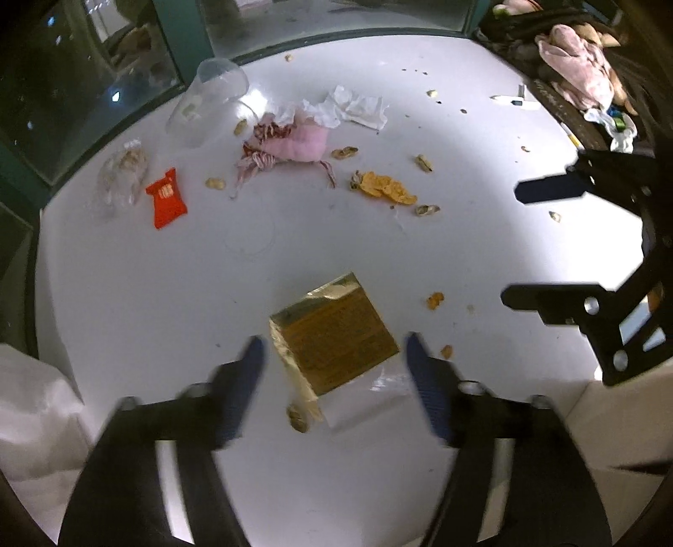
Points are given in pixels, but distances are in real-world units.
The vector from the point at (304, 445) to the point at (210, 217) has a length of 10.3 inches.
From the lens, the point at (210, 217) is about 10.7 inches away.
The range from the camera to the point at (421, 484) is 7.1 inches.
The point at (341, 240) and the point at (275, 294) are 3.3 inches apart.
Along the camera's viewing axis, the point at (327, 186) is 11.0 inches out.
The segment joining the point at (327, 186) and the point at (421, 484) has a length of 13.1 inches.
